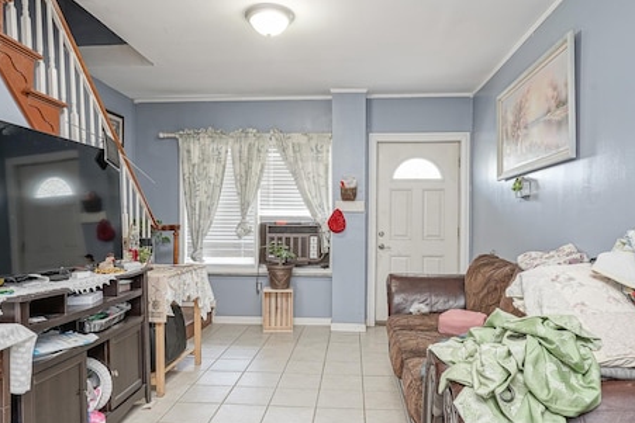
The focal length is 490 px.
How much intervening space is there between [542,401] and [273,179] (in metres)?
4.44

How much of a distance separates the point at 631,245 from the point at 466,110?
395cm

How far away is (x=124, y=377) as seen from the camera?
271 cm

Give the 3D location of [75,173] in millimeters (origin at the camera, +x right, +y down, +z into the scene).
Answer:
(-1326, -209, 2573)

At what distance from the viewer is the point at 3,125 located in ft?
6.61

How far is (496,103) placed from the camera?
4.52 meters

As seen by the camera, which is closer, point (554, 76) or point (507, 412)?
point (507, 412)

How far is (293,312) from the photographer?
5.42m

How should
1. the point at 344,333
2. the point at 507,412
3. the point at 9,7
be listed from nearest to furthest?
the point at 507,412
the point at 9,7
the point at 344,333

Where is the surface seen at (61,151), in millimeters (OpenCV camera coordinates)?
(-1331, -315, 2440)

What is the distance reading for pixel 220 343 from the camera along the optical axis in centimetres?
464

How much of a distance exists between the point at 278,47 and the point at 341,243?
220 centimetres

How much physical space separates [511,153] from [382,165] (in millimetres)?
1804

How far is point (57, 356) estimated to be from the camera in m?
2.01

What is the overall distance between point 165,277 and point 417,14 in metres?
2.42

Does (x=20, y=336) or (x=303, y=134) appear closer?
(x=20, y=336)

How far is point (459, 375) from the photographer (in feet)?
5.18

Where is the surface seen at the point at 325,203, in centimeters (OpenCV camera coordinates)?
(8, -9, 549)

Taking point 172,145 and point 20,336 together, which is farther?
point 172,145

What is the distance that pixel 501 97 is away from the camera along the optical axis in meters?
4.28

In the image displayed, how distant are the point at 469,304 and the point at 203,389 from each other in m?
2.03

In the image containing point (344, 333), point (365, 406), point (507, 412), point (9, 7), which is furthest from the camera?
point (344, 333)

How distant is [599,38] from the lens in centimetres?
273
